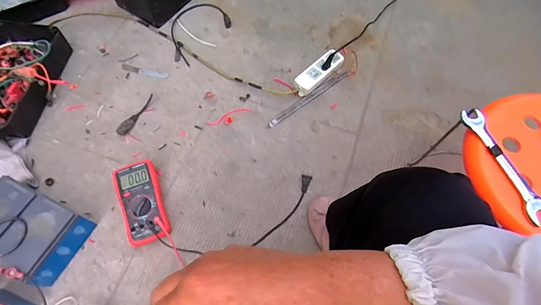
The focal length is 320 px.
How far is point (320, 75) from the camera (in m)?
0.90
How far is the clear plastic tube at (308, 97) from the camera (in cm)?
89.4
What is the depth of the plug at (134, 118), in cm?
86.3
